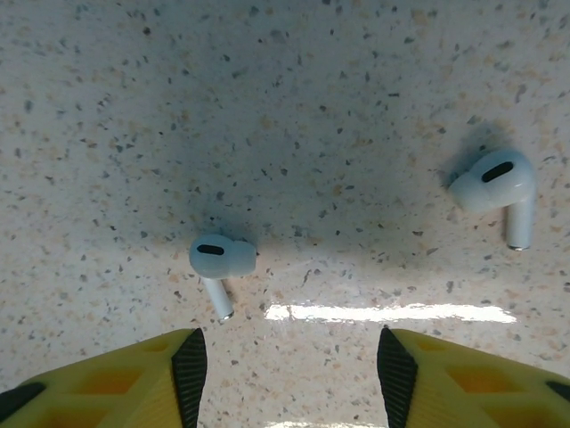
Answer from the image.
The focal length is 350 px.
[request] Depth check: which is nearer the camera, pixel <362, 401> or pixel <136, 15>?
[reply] Of pixel <362, 401> and pixel <136, 15>, the shallower in depth is pixel <136, 15>.
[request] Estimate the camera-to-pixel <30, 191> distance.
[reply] Pixel <30, 191> has a depth from the camera of 135 millimetres.
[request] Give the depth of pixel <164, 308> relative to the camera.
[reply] In camera coordinates, pixel <164, 308> has a depth of 138 millimetres.
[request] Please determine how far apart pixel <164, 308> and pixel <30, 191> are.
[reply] The distance separating pixel <164, 308> and pixel <30, 191> is roughly 69 millimetres.
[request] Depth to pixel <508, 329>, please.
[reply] Pixel <508, 329> sits 116 millimetres from the camera.
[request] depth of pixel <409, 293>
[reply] From where the picture was taken, pixel <409, 293> is about 119 millimetres away.
